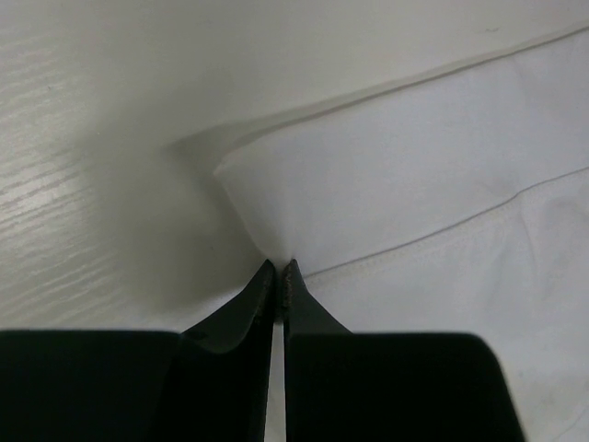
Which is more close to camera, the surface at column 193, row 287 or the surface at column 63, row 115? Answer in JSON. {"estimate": "surface at column 63, row 115"}
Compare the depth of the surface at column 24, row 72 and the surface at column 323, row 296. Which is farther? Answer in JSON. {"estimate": "surface at column 323, row 296"}
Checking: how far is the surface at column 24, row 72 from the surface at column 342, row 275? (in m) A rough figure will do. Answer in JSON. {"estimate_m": 0.14}
